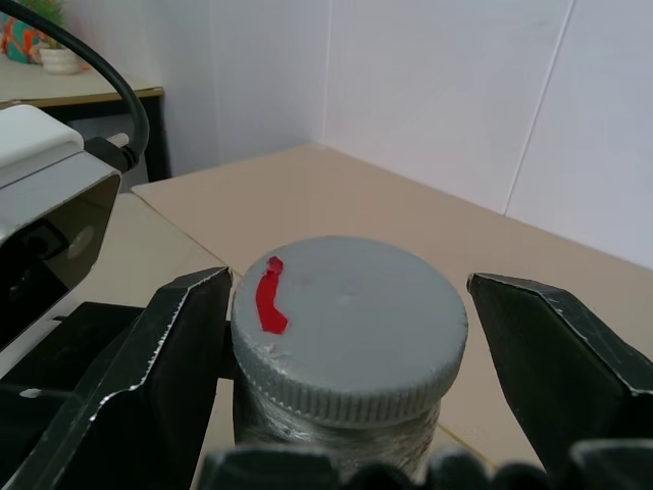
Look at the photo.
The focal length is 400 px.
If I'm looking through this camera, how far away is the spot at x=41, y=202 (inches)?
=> About 3.6 inches.
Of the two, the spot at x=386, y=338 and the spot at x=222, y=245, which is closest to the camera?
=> The spot at x=386, y=338.
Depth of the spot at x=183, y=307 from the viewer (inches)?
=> About 2.7 inches.
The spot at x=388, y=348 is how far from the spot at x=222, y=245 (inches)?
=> About 15.6 inches.
